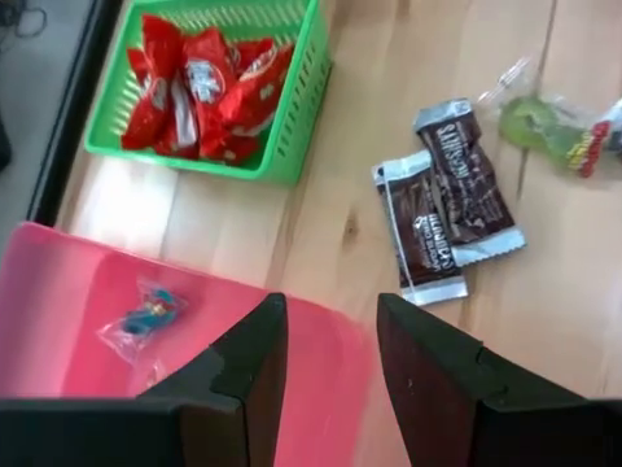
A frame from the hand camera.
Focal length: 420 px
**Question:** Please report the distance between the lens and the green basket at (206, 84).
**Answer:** About 26.1 cm from the camera.

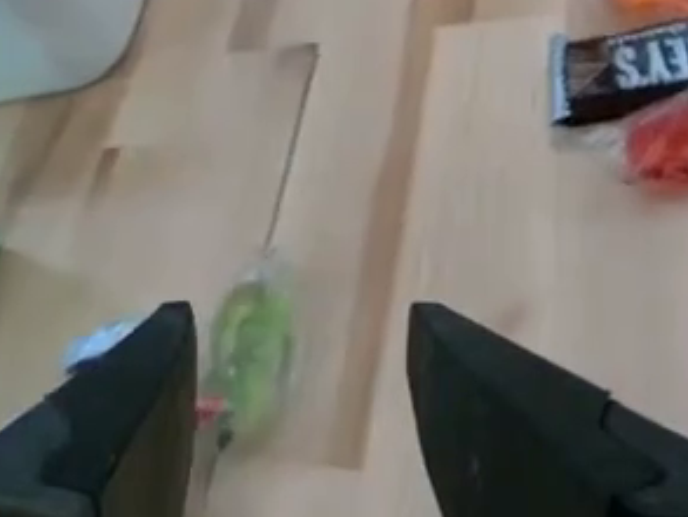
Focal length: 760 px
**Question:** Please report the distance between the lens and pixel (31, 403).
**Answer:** About 25.1 cm from the camera.

